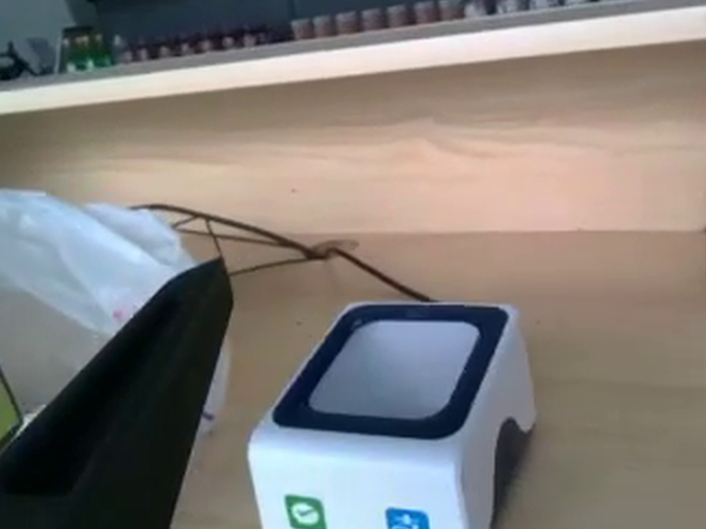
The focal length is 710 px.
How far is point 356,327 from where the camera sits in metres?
0.347

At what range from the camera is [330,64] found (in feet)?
1.726

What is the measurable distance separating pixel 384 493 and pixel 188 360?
0.592ft

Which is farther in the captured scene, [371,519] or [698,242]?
[698,242]

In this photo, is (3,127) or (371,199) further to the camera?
(3,127)

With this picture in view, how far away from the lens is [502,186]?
60.1 cm

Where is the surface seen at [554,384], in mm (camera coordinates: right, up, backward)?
(111, -66, -381)

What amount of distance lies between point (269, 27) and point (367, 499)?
7.062 ft

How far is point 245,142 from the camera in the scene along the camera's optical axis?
71.2cm

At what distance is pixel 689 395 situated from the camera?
0.344m

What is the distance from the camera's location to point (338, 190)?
0.684 m

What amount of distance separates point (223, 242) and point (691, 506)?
0.527 m

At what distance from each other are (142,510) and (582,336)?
0.371 metres

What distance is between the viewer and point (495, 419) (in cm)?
28.7

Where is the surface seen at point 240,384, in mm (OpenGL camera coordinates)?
(-69, -77, -464)

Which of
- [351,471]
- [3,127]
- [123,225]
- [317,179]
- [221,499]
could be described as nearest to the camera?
[351,471]

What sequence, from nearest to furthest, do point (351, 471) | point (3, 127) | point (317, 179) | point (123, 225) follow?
point (351, 471)
point (123, 225)
point (317, 179)
point (3, 127)

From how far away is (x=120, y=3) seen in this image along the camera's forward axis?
2.392m

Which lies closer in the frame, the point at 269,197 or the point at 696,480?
the point at 696,480

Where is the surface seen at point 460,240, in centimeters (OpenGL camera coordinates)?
(9.4, 2.0, -61.4)

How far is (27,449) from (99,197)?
2.608 ft

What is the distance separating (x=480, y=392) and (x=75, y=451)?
0.693 ft

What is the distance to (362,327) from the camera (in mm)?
345
